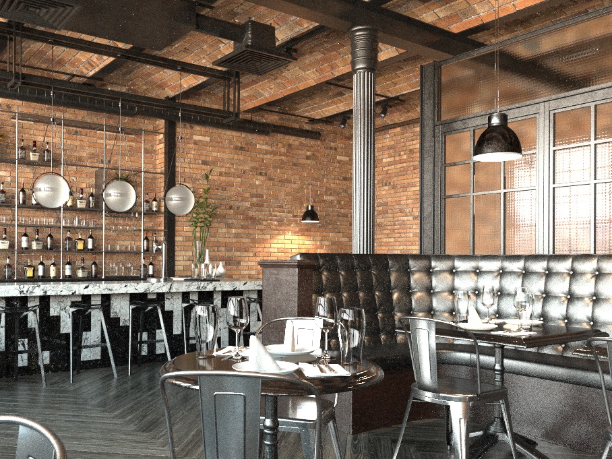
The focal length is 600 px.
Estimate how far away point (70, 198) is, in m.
8.00
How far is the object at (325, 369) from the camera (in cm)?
213.7
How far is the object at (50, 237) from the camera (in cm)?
788.8
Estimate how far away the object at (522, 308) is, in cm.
339.8
